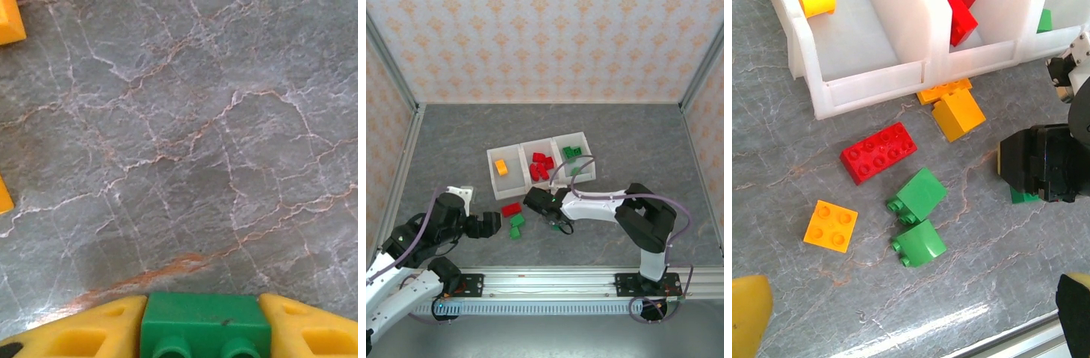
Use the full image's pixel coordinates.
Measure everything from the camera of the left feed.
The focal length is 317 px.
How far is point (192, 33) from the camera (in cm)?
8.9
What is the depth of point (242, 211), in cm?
9.3
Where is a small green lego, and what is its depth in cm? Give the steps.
Location: (204, 322)
Edge pixels: (140, 339), (269, 343)
Apparent size = √((269 - 140)² + (343 - 339)²) = 129 px
True size ≈ 3.1 cm
Depth = focal length × true size / apparent size = 317 × 3.1 / 129 = 7.6 cm
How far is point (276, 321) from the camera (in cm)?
7.5
